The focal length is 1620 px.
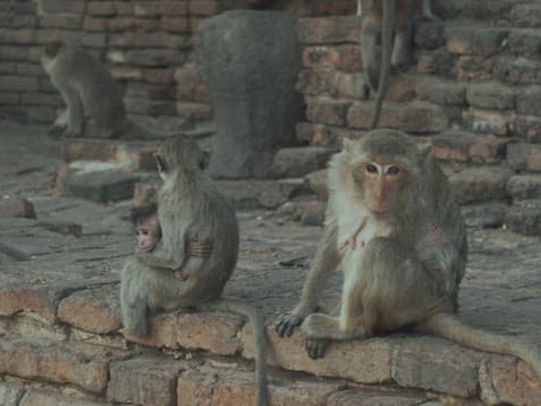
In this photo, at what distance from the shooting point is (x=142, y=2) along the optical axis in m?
14.2

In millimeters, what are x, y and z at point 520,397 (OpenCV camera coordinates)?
(771, 600, 4987)

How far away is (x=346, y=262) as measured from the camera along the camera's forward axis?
5359mm

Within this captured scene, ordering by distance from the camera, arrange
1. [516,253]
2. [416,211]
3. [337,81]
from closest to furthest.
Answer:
[416,211]
[516,253]
[337,81]

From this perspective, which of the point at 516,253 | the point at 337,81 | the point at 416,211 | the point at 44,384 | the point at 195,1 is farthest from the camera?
the point at 195,1

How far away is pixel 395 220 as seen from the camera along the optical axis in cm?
525

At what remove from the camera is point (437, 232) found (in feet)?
17.4

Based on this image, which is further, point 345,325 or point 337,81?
point 337,81

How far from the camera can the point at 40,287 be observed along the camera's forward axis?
6.56 meters

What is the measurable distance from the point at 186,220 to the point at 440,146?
3.77 metres

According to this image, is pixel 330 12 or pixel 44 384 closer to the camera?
pixel 44 384

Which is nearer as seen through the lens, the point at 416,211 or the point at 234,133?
the point at 416,211

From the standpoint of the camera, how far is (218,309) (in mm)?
5910

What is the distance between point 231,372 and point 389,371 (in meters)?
0.74

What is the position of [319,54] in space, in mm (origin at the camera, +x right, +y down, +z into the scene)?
(311, -941, 10257)

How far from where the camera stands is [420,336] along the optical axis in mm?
5366

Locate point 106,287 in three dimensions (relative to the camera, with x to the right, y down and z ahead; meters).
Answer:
(-0.66, 0.34, 6.54)

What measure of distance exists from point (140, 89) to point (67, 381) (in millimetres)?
8191

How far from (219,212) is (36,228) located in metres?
2.92

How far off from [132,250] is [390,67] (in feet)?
8.65

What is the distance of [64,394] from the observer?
6333 mm

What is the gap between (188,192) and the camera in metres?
5.83

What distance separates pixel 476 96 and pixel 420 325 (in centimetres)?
406
